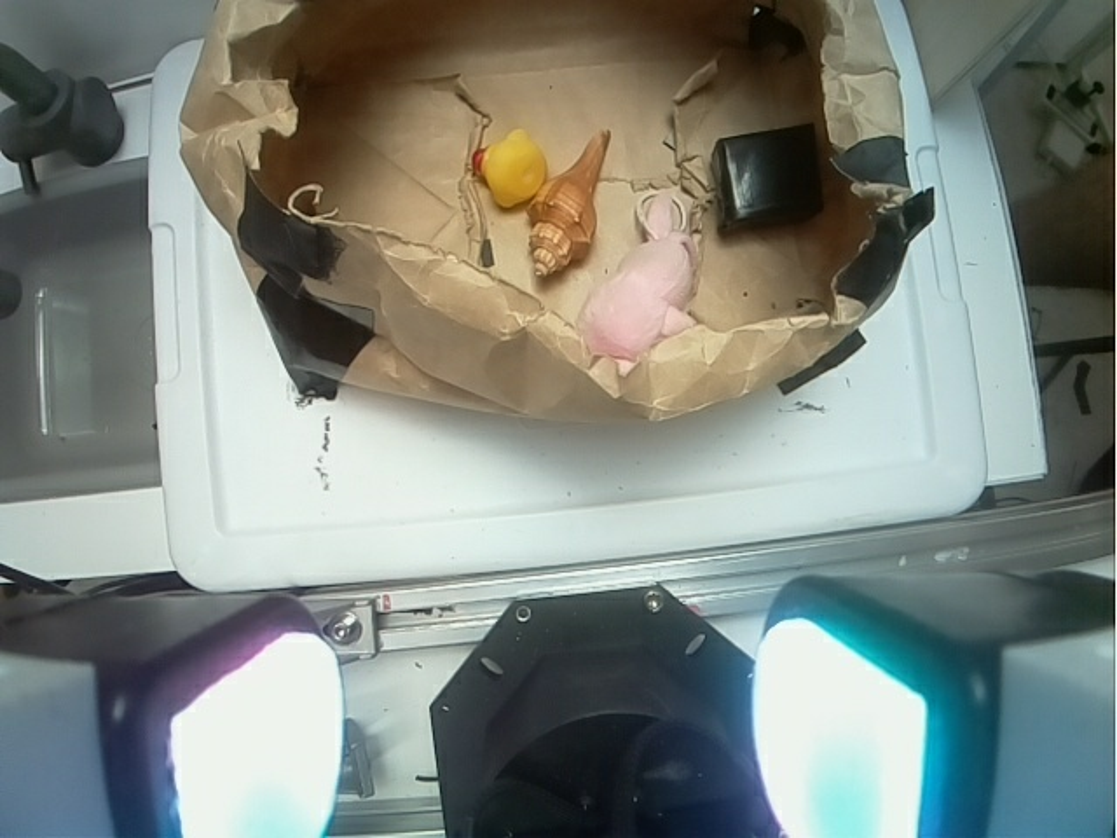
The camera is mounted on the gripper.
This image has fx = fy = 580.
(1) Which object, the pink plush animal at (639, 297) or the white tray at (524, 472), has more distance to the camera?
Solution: white tray
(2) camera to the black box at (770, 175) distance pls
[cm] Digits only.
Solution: 26.5
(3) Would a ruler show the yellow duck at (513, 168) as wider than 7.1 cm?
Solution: No.
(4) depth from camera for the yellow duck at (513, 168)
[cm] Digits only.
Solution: 27.7
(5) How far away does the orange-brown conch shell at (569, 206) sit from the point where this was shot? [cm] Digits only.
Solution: 27.5
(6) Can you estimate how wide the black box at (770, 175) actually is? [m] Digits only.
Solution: 0.050
